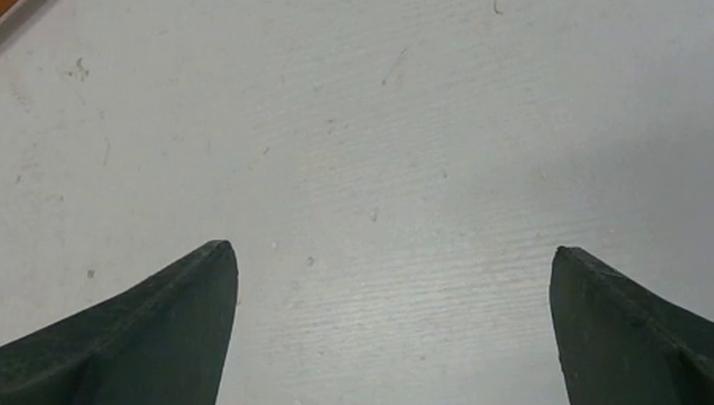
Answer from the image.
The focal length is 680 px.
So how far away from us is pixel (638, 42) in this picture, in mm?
292 mm
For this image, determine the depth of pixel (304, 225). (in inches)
13.2 in
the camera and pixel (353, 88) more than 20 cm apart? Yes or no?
yes
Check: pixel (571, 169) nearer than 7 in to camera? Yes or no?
no
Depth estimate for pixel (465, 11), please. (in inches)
12.9 in
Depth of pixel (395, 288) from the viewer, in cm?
31.1 cm
